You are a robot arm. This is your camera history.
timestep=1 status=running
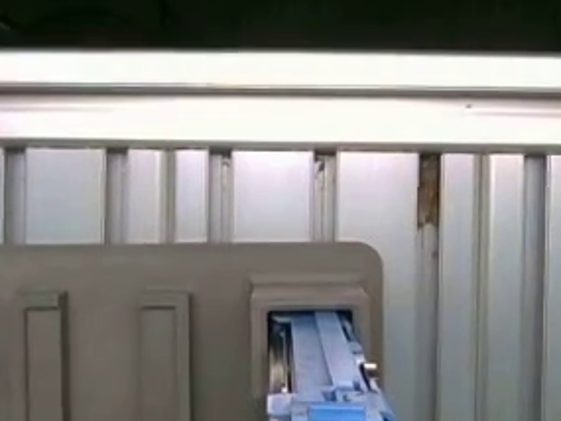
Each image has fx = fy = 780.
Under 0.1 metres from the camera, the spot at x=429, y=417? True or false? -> False.
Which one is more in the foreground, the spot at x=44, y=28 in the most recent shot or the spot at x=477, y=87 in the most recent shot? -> That would be the spot at x=477, y=87 in the most recent shot.
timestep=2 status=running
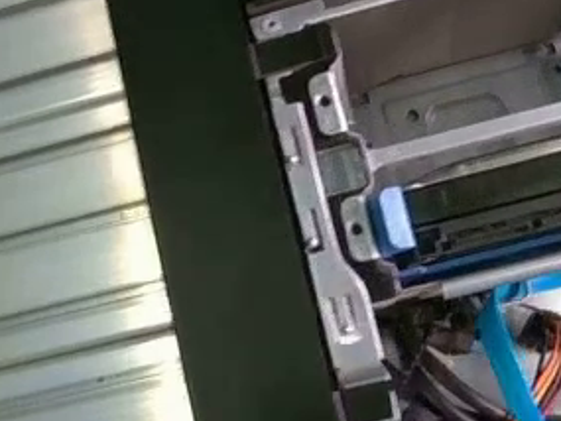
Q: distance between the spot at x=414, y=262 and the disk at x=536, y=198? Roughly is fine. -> Close to 0.04 metres.
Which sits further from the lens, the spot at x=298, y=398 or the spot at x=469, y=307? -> The spot at x=469, y=307 is deeper.
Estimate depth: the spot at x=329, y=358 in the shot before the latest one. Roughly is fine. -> Somewhere near 0.19 metres.
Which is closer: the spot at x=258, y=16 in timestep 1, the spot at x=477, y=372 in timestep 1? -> Looks like the spot at x=477, y=372 in timestep 1.
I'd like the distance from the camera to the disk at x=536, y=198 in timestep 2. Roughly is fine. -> Roughly 0.21 metres from the viewpoint.
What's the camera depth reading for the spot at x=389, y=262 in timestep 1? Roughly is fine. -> It's roughly 0.30 metres from the lens.
